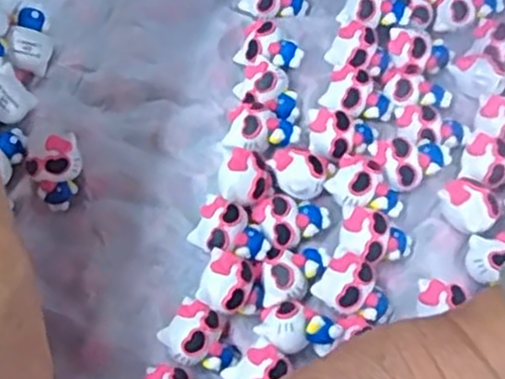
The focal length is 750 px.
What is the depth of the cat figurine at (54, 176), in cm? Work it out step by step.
Endpoints: (54, 132), (55, 211)
Real size ~ 3.6 cm
Size in pixels = sqrt((55 - 54)**2 + (211 - 132)**2) = 79 px
Distance = focal length * real size / size in pixels = 750 * 3.6 / 79 = 34.2 cm
